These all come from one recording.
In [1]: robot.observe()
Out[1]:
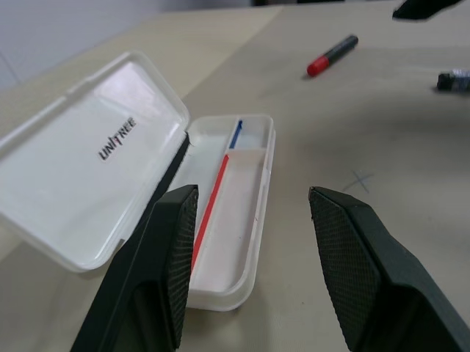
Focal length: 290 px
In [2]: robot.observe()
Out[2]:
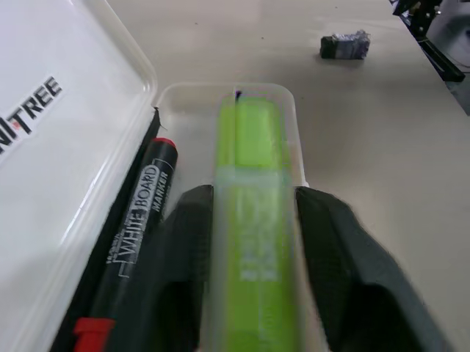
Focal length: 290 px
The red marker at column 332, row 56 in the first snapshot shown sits 41.2cm from the camera.
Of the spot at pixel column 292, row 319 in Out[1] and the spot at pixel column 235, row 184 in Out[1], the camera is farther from the spot at pixel column 235, row 184 in Out[1].
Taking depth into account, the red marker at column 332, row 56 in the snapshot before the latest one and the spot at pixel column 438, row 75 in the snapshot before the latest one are 13.5cm apart.
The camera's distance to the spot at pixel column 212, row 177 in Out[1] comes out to 26.3cm.
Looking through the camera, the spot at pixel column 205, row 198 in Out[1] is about 24.5cm away.
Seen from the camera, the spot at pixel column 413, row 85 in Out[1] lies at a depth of 33.6cm.
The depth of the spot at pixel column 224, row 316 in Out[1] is 17.1cm.
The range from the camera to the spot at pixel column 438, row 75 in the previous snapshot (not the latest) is 34.4cm.
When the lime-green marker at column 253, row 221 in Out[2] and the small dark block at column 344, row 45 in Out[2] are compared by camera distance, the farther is the small dark block.
